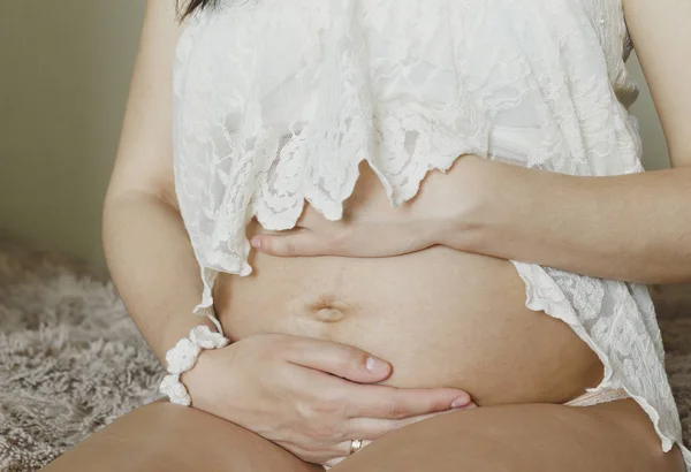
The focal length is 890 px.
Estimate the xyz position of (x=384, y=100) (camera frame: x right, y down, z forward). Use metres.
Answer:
(0.04, -0.13, 0.86)

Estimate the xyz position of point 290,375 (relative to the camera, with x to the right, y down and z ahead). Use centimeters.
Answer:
(-5, 13, 83)

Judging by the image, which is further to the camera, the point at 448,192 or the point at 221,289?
the point at 221,289

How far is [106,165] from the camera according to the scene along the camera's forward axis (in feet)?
6.78

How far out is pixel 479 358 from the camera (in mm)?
822

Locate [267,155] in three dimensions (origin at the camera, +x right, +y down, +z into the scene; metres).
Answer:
(-0.08, -0.08, 0.89)

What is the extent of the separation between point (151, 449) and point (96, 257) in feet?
4.50

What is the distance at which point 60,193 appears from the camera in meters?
2.06

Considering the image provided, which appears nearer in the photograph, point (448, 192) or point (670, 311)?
point (448, 192)

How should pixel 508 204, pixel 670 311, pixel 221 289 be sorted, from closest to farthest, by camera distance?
pixel 508 204 → pixel 221 289 → pixel 670 311

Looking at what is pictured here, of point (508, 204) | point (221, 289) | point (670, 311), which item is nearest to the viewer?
point (508, 204)

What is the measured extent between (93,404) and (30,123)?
981 mm

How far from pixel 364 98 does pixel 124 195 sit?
420 mm

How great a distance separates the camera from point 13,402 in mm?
1204

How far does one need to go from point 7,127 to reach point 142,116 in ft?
3.39

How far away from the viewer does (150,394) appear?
4.30 feet

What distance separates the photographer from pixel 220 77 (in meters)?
0.93

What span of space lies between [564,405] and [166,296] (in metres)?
0.46

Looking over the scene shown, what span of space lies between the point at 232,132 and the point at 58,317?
818mm

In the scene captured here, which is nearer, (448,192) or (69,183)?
(448,192)

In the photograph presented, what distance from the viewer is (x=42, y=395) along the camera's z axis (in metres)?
1.25

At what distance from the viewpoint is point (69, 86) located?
201cm

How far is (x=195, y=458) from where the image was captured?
804mm
